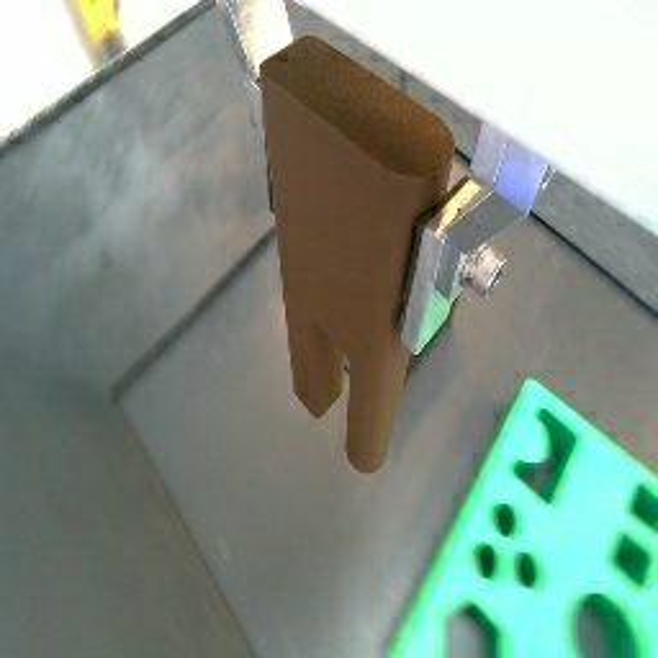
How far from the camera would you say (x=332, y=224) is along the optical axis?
0.442 feet

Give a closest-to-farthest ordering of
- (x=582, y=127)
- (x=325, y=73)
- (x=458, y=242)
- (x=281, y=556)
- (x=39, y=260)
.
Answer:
1. (x=582, y=127)
2. (x=458, y=242)
3. (x=325, y=73)
4. (x=281, y=556)
5. (x=39, y=260)

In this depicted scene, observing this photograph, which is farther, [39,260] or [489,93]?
[39,260]

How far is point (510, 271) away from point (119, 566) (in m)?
0.474

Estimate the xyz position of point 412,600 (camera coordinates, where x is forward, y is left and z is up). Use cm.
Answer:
(36.4, -8.3, -18.3)

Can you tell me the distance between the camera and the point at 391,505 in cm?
39.6

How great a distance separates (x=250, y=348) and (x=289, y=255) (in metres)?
0.311

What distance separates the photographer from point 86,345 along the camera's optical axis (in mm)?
432

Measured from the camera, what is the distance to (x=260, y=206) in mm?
511

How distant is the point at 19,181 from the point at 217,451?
28.4 cm

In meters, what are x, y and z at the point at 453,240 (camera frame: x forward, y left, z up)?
(0.102, -0.034, 0.017)

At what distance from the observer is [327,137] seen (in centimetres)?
11.7

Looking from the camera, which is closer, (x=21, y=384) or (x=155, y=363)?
(x=21, y=384)

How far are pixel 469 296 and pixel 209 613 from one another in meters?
0.373

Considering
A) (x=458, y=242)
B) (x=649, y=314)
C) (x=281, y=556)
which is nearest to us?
(x=458, y=242)

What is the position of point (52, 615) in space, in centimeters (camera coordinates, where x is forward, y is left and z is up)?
(28.2, 19.0, -15.1)

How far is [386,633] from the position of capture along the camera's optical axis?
35.5cm

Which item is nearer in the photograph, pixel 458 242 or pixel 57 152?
pixel 458 242

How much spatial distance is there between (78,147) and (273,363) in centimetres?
26.9

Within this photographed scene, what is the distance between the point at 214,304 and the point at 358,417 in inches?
13.27

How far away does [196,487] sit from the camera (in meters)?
0.412

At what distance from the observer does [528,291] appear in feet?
1.569

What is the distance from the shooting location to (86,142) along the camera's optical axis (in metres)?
0.422
